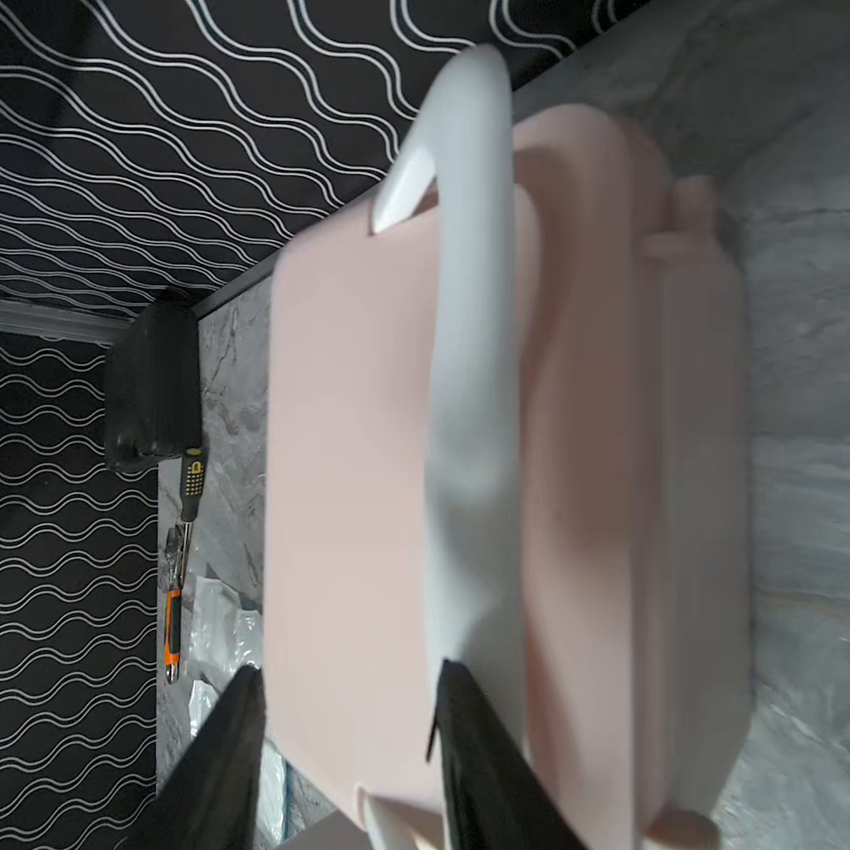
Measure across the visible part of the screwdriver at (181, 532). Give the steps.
True span ≈ 28.6 cm
Edges: (164, 663), (193, 447)
Span in pixels = sqrt((193 - 164)^2 + (663 - 447)^2) = 218 px
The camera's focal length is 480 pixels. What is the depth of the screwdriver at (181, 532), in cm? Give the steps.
Distance = focal length * true span / span in pixels = 480 * 28.6 / 218 = 63.0 cm
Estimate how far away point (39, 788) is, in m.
0.673
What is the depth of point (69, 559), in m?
0.720
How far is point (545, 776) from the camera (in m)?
0.115
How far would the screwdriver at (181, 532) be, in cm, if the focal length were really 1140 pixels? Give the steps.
Distance = focal length * true span / span in pixels = 1140 * 28.6 / 218 = 149.6 cm
